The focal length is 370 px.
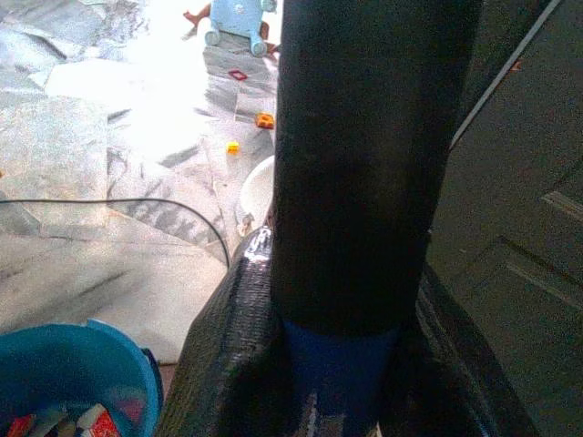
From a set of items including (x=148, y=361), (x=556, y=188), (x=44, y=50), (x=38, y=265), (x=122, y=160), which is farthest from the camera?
(x=44, y=50)

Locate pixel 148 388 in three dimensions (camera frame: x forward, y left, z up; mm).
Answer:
(498, 194, -235)

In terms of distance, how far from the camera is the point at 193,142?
118.9 cm

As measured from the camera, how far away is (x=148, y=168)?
3.435 ft

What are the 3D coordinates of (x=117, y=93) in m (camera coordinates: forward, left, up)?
(1.252, 0.592, 0.412)

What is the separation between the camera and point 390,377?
2.59 inches

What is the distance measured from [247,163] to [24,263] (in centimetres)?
65.3

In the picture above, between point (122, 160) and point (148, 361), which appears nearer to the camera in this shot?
point (148, 361)

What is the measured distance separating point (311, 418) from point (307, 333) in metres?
0.020

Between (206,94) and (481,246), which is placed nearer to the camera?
(481,246)

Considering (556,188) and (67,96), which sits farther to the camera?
(67,96)

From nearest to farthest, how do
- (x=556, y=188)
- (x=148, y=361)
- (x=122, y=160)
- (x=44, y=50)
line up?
(x=556, y=188), (x=148, y=361), (x=122, y=160), (x=44, y=50)

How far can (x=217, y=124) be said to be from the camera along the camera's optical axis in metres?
1.299

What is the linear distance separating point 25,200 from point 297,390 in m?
1.014

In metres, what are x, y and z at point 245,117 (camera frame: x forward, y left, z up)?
(1.379, 0.172, 0.360)

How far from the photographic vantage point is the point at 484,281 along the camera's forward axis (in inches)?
18.41

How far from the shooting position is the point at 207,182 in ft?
3.545

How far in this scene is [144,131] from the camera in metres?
1.156

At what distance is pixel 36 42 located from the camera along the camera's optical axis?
1318 mm

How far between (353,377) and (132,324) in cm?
78.7

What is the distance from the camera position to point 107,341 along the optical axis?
0.537m

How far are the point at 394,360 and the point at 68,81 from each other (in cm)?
145.4

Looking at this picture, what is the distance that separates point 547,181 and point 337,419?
0.398 m
